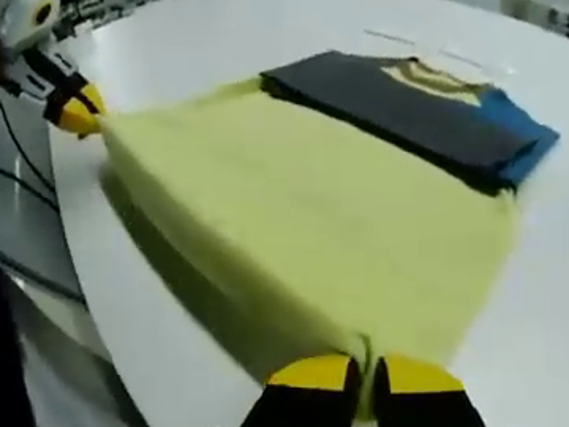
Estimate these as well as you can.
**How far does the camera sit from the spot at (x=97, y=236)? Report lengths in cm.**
Approximately 24.8 centimetres.

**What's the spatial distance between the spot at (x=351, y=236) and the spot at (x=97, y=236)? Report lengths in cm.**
Approximately 20.4 centimetres.

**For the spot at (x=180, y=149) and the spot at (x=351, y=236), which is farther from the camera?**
The spot at (x=180, y=149).

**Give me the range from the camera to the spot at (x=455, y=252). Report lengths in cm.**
Approximately 19.0 centimetres.

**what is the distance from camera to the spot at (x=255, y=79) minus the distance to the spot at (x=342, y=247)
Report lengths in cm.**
Approximately 20.1 centimetres.

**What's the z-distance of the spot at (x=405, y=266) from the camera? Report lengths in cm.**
Approximately 18.6 centimetres.

